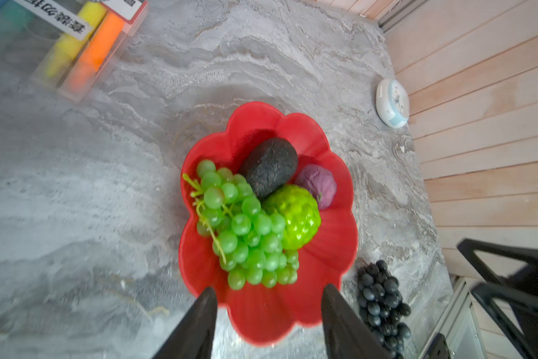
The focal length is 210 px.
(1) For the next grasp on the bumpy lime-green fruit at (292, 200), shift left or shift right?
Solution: Going by the photo, right.
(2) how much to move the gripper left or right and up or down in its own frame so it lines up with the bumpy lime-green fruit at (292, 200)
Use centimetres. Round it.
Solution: Go 3 centimetres to the right and 4 centimetres down.
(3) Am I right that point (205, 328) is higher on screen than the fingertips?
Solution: No.
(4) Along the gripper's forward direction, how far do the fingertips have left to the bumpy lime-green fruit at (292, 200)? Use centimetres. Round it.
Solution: 14 centimetres along the approach axis.
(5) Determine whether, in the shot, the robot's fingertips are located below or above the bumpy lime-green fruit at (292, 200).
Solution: The robot's fingertips appear below the bumpy lime-green fruit at (292, 200) in the shot.
